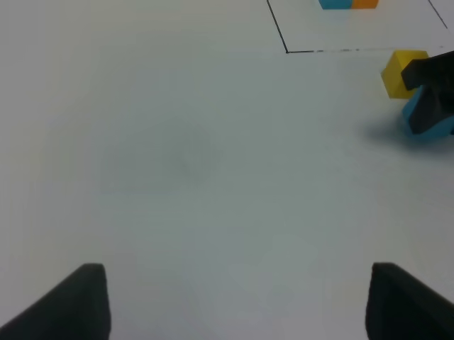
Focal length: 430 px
Prompt: Which direction, left or right, aligns the end effector with the yellow cube at <394, 76>?
Response: Right

Prompt: Ignoring left-right and up-down, how far ahead of the fingers along the gripper's axis is the blue cube at <441, 129>?
Response: 316 millimeters

Prompt: After going 200 millimeters forward, am I still short of the yellow cube at <394, 76>? Write 1 for yes and 0 for no.
Response: 1

